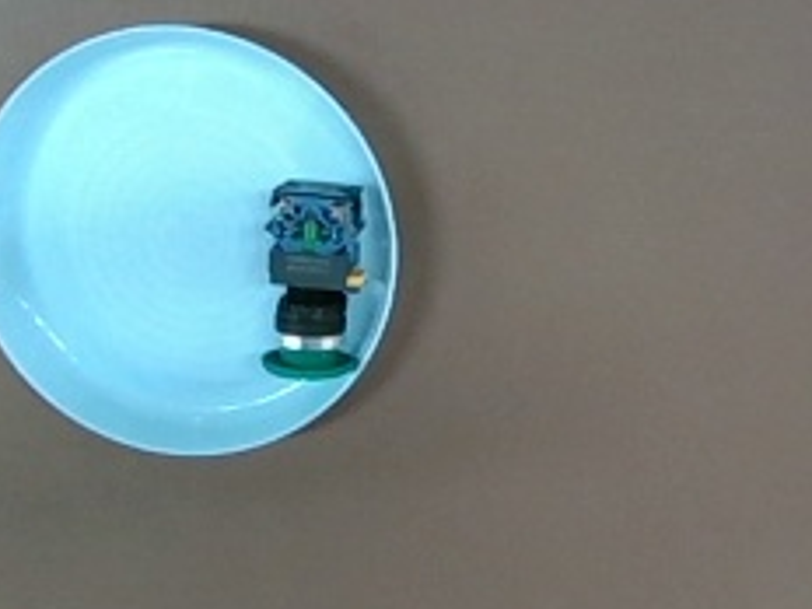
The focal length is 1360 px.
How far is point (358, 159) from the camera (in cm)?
56.3
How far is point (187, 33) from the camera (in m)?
0.548
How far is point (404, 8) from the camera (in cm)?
56.0
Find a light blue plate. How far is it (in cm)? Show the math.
Location: (131, 162)
Edges: (180, 26), (180, 453)
Size in pixels = 453 - 26 = 427 px
True size ≈ 18.4 cm
Depth = focal length · true size / size in pixels = 1360 · 18.4 / 427 = 58.6 cm
